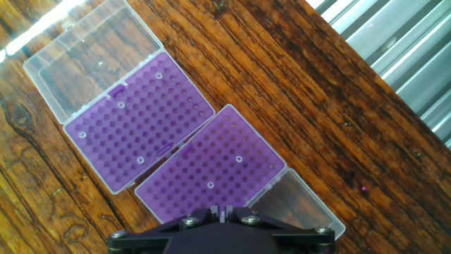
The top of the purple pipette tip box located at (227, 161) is 46 mm above the tabletop.
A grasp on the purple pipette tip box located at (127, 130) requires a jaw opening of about 80 mm.
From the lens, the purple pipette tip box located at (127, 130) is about 297 mm away.
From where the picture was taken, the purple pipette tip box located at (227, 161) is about 295 mm away.
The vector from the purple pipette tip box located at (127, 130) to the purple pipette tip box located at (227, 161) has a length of 98 mm.
